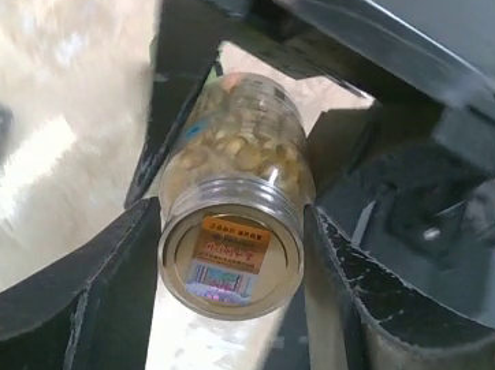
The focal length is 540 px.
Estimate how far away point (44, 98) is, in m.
0.348
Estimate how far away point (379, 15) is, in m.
0.081
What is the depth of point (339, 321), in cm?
8.3
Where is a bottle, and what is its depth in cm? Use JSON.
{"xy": [238, 189], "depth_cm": 14.2}
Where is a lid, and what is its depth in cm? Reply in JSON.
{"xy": [231, 261], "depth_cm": 14.2}
